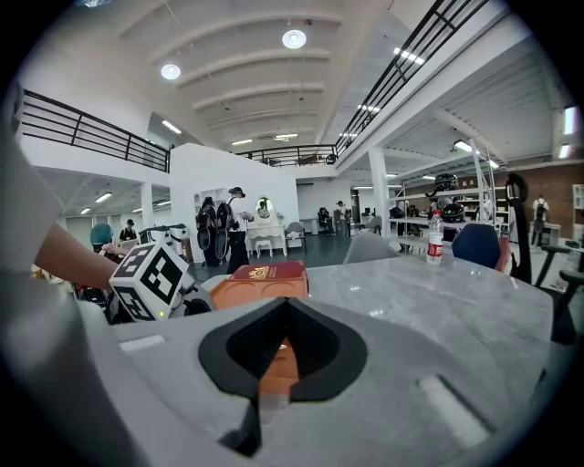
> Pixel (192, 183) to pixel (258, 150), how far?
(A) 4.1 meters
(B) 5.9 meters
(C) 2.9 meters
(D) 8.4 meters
C
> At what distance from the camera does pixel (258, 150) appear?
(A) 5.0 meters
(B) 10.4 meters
A
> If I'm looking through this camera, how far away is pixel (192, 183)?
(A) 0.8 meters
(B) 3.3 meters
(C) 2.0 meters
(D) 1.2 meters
B
